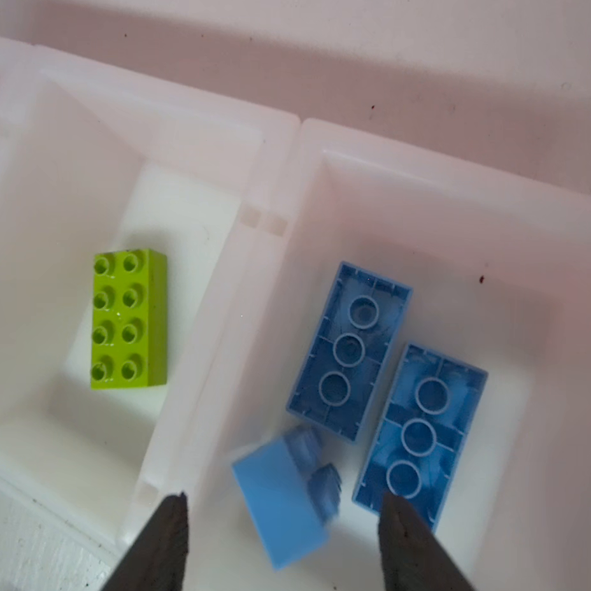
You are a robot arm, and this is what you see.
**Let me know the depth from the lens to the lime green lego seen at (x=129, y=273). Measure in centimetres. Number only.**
20.9

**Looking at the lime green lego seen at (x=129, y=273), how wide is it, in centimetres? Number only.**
3.6

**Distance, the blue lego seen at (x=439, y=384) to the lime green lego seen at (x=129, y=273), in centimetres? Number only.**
14.7

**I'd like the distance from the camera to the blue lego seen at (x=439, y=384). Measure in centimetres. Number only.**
16.7

